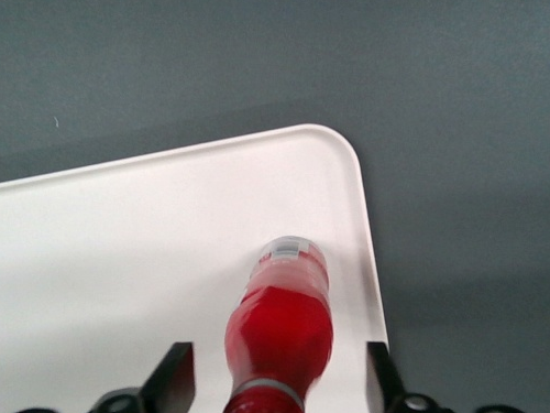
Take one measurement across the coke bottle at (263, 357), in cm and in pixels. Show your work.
Physical size ≈ 4.2 cm
Edge pixels: (227, 354), (327, 363)
Size in pixels = sqrt((327 - 227)^2 + (363 - 354)^2) = 100 px
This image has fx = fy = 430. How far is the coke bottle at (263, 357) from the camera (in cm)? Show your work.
Depth = focal length * physical size / size in pixels = 430 * 4.2 / 100 = 18.1 cm
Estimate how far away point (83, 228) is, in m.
0.300
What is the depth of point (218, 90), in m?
0.286
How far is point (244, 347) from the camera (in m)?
0.170
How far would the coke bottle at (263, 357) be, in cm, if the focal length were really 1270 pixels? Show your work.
Depth = focal length * physical size / size in pixels = 1270 * 4.2 / 100 = 53.3 cm
